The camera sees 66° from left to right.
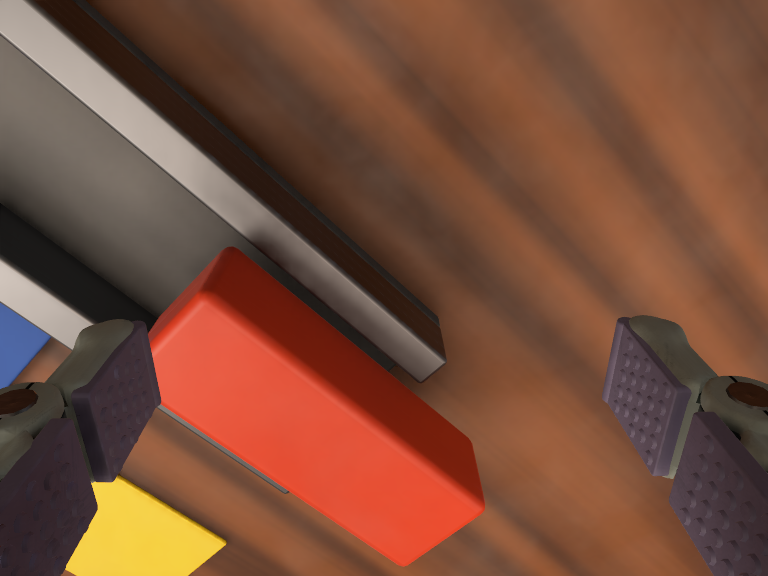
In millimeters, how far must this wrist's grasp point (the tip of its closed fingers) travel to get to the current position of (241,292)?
68

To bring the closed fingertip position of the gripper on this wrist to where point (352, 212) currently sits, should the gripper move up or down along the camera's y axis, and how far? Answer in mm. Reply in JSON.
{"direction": "up", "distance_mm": 48}

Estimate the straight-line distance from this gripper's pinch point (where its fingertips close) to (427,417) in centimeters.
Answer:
9.8

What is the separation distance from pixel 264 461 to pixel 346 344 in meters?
0.050

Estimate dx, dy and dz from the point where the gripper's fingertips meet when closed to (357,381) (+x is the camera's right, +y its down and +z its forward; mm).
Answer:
(-9, 16, 67)

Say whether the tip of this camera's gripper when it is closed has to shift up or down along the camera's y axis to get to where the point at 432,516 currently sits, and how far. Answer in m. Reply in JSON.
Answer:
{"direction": "down", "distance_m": 0.067}

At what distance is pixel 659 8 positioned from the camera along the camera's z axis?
0.703 feet

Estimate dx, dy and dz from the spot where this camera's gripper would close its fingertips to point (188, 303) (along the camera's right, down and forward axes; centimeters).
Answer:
(-5.8, -1.2, 3.8)

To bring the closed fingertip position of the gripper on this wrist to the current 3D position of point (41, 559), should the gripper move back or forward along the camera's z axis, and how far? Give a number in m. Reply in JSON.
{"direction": "back", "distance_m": 0.047}

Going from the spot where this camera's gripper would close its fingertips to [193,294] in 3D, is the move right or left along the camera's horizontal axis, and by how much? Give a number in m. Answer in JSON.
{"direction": "left", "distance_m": 0.058}

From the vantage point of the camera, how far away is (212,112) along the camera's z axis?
228 millimetres

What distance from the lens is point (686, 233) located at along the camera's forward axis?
25.3 centimetres

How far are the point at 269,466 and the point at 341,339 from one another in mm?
51

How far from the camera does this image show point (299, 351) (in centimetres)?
19.0

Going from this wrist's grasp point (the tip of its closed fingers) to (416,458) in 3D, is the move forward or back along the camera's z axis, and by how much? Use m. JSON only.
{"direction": "forward", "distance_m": 0.064}

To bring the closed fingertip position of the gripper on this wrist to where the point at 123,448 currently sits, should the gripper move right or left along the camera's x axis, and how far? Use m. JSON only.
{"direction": "left", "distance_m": 0.053}

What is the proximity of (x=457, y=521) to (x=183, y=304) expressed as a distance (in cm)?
12.4

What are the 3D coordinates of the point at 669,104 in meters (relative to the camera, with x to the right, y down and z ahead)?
(0.111, -0.071, 0.229)

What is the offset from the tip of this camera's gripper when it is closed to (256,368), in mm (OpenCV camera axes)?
(-40, 9, 46)

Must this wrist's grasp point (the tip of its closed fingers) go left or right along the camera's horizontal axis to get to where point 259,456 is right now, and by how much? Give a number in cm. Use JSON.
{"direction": "left", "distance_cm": 4.2}
